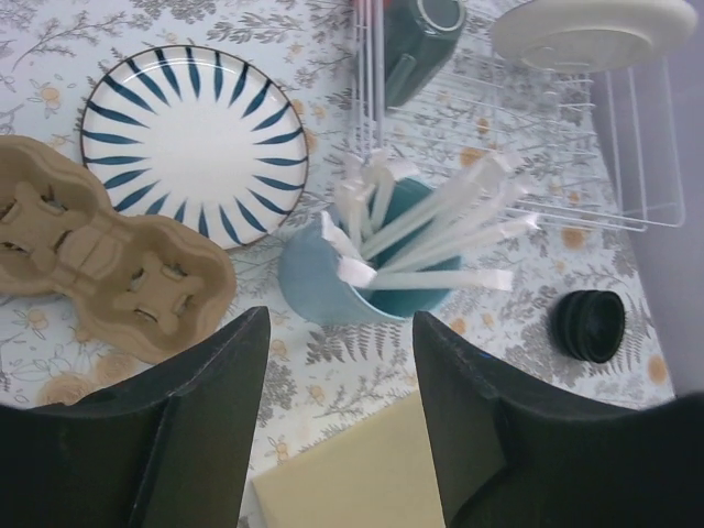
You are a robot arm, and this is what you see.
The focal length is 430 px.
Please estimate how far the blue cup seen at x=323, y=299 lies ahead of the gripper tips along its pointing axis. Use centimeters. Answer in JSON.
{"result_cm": 11.9}
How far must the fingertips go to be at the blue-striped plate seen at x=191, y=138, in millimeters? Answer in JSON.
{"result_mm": 326}
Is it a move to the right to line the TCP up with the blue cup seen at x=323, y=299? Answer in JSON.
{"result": false}
